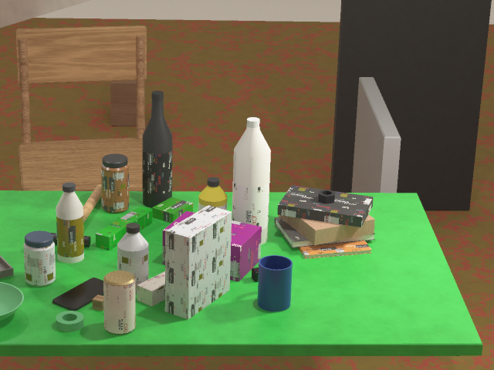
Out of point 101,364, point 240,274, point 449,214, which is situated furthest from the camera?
point 449,214

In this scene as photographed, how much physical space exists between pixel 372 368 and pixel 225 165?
167.1cm

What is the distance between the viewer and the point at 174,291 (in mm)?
2786

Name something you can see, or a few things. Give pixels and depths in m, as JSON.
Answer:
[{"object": "block", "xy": [98, 303], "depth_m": 2.811}]

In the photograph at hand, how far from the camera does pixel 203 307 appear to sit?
2.835 metres

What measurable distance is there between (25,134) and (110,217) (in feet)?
3.655

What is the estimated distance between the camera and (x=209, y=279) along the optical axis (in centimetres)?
282.9

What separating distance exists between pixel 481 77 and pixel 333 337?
231.4cm

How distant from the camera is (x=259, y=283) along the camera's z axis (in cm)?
283.2

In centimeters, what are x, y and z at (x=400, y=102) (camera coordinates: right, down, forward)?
(57.3, -30.7, 484.8)

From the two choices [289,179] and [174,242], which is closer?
[174,242]

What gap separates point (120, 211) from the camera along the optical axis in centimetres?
328.6

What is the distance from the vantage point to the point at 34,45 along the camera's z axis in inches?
164.65

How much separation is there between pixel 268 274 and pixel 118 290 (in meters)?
0.337

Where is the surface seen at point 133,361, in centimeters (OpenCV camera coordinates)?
(-34.4, 53.6, 392.4)

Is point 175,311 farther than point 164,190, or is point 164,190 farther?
point 164,190

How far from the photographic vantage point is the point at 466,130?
4.906m

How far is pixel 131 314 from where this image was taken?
2713 millimetres
